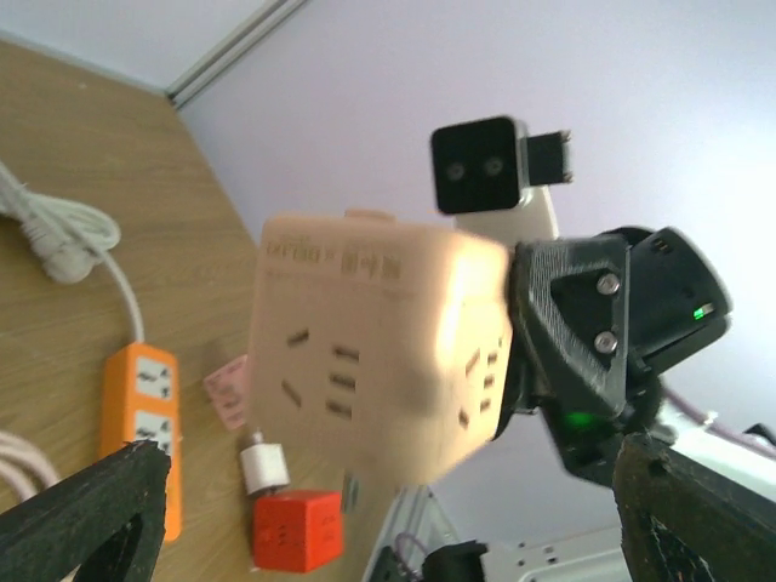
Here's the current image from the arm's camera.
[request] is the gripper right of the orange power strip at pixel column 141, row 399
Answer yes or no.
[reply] Yes.
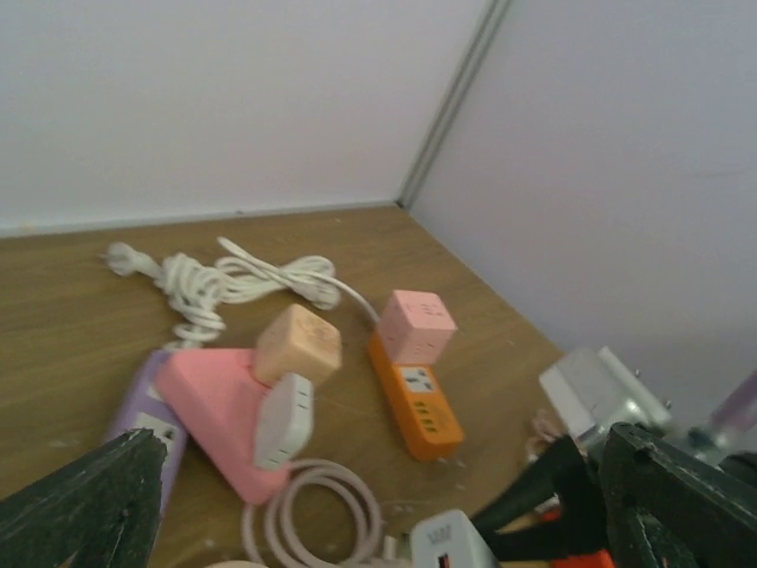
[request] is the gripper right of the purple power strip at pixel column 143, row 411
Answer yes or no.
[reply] Yes.
